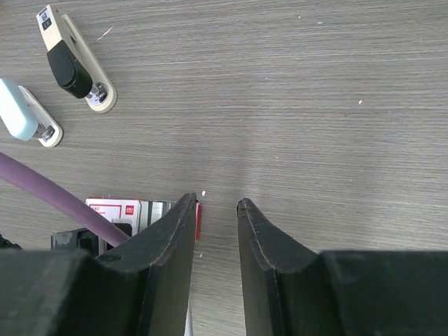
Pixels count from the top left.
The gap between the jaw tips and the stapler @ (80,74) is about 25 cm.
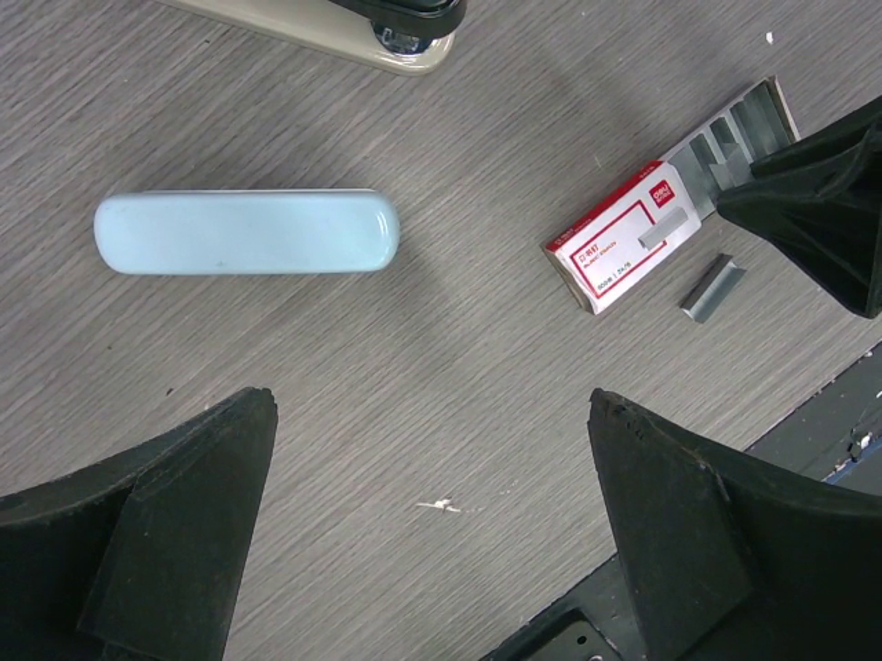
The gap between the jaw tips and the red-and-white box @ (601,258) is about 14 cm.
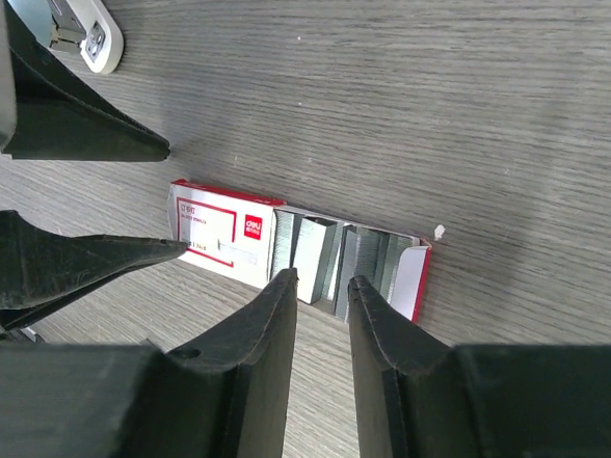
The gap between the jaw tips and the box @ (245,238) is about 5 cm.
